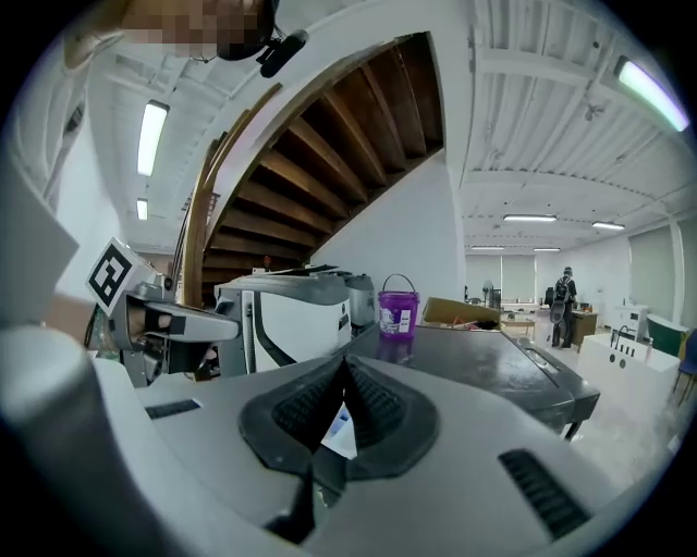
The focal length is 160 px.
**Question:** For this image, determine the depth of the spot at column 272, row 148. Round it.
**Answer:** 89 cm.

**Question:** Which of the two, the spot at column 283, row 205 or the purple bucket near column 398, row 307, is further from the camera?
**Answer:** The spot at column 283, row 205.

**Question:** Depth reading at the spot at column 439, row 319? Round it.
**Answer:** 108 cm.

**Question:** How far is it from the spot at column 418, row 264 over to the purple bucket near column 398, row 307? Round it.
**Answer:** 119 cm.

